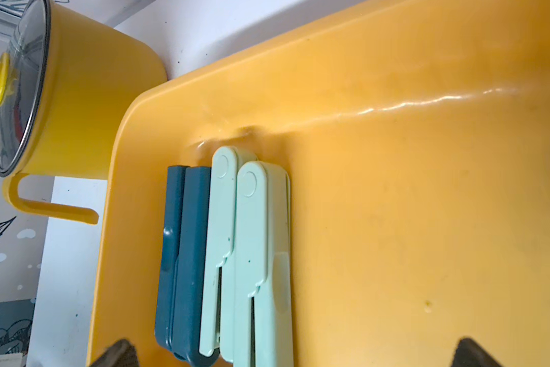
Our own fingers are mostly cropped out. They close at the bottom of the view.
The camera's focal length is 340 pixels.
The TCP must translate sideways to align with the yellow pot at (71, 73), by 198 mm to the left.
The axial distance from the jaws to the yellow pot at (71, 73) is 235 mm.
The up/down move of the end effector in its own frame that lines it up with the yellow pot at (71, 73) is 19 mm up.
